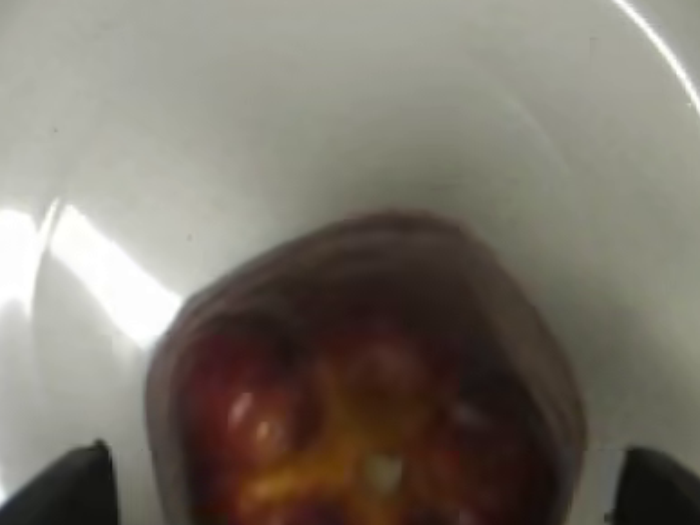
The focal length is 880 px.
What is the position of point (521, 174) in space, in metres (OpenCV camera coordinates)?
(0.036, -0.018, 0.186)

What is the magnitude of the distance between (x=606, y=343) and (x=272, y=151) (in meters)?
0.081

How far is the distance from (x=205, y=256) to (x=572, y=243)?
7.7cm

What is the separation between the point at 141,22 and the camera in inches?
7.12

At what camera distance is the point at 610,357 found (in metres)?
0.188

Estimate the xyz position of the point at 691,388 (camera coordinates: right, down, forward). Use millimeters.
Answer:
(72, 27, 189)

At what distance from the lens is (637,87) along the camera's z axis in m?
0.188

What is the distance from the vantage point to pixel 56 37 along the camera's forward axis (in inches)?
7.06

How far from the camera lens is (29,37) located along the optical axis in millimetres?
179

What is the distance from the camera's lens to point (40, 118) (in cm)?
17.9

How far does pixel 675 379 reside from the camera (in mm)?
189

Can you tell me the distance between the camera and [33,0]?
17.9cm

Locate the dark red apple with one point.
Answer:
(371, 442)

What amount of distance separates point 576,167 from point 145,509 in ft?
0.373
